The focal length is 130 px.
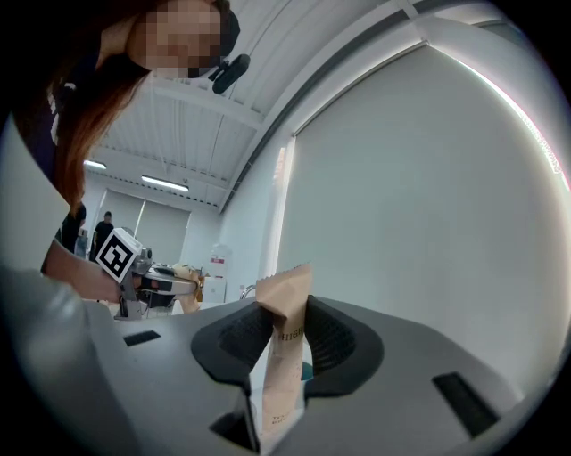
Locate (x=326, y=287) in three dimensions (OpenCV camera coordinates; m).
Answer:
(0.201, 0.307, 0.645)

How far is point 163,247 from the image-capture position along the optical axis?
333.5 cm

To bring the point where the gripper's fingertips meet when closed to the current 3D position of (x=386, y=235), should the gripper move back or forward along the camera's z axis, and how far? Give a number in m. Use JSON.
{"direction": "forward", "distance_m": 0.363}

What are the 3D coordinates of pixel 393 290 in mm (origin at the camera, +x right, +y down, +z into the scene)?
(390, 233, 394)

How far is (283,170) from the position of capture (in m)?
1.25

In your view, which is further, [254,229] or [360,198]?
[254,229]

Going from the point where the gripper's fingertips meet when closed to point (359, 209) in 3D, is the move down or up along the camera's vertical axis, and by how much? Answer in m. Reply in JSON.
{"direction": "up", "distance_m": 0.138}

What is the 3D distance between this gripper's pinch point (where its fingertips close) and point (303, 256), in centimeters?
76.1

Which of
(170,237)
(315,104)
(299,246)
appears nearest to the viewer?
(299,246)

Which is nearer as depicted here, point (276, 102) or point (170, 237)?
point (276, 102)

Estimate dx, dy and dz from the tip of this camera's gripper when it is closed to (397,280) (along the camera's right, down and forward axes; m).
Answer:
(0.410, 0.143, 0.286)

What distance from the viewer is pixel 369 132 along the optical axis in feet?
2.00

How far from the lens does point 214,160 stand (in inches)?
93.46

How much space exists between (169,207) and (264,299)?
5188 millimetres

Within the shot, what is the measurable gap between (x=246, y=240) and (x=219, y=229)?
123.73 inches

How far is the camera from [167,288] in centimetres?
18.6

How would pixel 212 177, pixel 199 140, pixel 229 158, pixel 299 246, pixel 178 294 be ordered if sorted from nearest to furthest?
1. pixel 178 294
2. pixel 299 246
3. pixel 199 140
4. pixel 229 158
5. pixel 212 177

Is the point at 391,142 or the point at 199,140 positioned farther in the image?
the point at 199,140

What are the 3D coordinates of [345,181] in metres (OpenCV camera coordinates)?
(0.331, -0.261, 0.705)

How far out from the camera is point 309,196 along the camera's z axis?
0.95 meters

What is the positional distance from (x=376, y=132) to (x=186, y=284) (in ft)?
3.29

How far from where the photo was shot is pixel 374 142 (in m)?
0.58

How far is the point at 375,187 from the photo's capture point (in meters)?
0.55

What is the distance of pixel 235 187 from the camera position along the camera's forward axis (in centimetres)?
298.8

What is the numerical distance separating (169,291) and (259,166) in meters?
1.90

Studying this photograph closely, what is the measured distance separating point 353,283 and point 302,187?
789 millimetres
